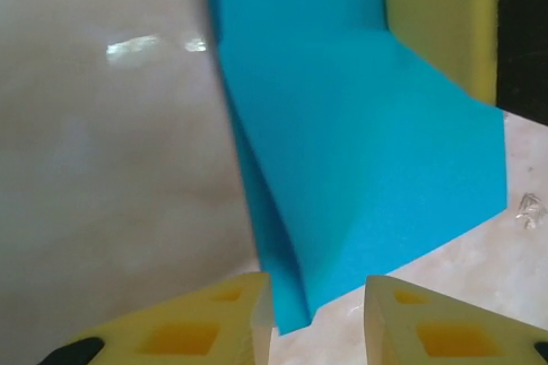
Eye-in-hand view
Which direction along each gripper axis, and how far, to get the fingertips on the thin cyan-blue paper sheet near (x=372, y=162)? -> Right: 0.6 in, up: 0.4 in, forward: 1.5 in.
